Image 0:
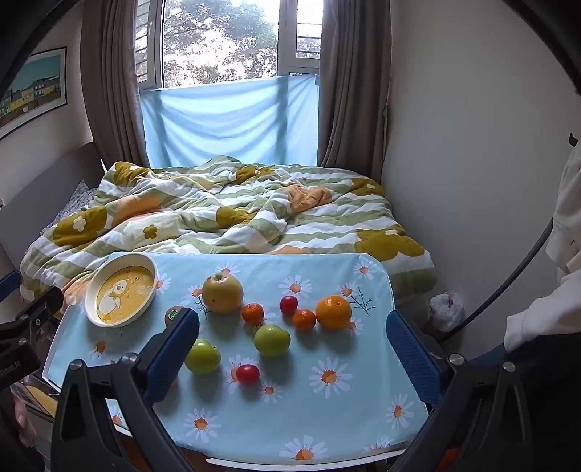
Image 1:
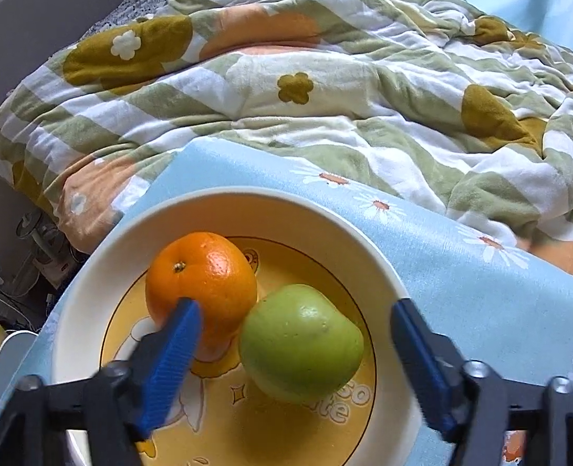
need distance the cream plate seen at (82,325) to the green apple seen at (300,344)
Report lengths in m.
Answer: 0.14 meters
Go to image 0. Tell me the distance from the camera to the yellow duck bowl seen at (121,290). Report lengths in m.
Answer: 0.38 meters
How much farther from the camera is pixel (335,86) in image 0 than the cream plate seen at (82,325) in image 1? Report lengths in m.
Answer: 0.91 meters
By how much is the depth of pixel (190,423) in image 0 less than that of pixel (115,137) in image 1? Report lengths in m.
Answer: 0.35 meters
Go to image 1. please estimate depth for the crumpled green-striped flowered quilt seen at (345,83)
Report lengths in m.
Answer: 0.51 meters
